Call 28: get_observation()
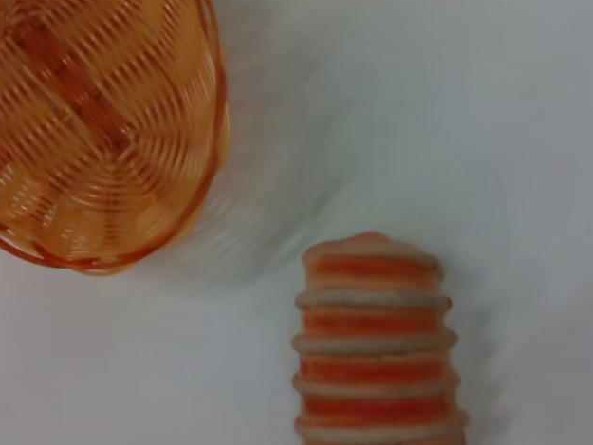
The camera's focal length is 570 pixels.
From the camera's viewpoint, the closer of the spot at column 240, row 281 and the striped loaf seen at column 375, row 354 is the striped loaf seen at column 375, row 354.
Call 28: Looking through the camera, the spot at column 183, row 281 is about 24.3 centimeters away.
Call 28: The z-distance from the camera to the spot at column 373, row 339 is 19.6 centimeters.
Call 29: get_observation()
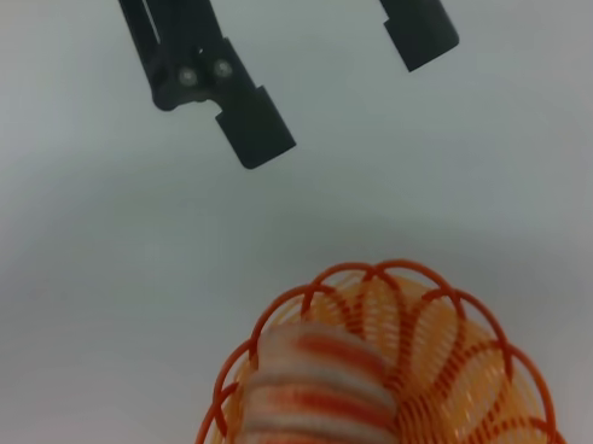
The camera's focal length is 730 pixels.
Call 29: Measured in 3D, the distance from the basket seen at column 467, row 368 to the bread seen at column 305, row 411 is 6.9 centimeters.
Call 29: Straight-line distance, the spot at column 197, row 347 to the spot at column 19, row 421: 7.6 centimeters.
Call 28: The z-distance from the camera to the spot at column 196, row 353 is 23.8 centimeters.
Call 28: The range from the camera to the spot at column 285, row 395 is 23.1 centimeters.
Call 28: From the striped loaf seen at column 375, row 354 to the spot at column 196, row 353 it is 8.1 centimeters.
